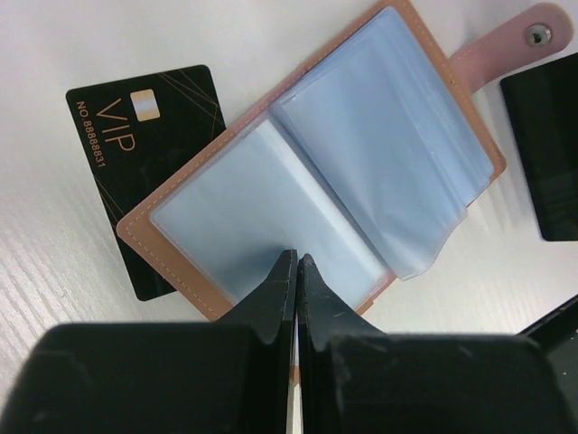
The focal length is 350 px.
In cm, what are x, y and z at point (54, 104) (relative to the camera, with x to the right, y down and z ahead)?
(-8.7, -4.1, 12.7)

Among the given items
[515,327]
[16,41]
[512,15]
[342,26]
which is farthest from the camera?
[515,327]

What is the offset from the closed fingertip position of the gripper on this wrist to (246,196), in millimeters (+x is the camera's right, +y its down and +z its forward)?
(-20, -28, -5)

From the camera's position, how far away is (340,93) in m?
0.150

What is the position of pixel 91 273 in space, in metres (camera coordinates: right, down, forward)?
(-0.079, 0.022, 0.137)

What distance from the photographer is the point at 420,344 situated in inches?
1.29

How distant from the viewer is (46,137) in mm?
128

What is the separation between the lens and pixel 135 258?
0.141 meters

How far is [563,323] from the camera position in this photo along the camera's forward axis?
0.217 m

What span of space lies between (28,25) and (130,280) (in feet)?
0.323

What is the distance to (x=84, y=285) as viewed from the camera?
13.7cm

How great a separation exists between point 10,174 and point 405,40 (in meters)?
0.168

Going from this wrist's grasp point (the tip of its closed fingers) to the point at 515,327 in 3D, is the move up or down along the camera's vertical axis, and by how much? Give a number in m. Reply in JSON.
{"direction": "down", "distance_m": 0.046}

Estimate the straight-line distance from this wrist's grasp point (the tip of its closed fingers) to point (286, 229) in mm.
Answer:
15

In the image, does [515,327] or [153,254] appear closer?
[153,254]

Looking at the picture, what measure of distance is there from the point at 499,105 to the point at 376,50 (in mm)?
79

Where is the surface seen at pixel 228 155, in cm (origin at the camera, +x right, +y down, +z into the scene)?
(-2.6, -2.4, 14.0)

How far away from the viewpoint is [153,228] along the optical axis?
0.139 metres

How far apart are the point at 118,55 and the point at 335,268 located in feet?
0.405

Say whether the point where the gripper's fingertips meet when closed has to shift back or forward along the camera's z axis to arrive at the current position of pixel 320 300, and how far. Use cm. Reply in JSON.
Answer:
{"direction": "back", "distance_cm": 5.6}

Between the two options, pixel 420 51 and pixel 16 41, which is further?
pixel 420 51

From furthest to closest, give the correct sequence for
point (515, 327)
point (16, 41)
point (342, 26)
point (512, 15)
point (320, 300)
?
point (515, 327)
point (512, 15)
point (342, 26)
point (16, 41)
point (320, 300)

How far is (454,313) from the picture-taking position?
19.1 centimetres

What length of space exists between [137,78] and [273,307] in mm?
104

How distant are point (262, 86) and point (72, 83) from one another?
0.071 meters

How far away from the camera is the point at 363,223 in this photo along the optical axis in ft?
0.520

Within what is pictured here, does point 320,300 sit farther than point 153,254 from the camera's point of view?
No
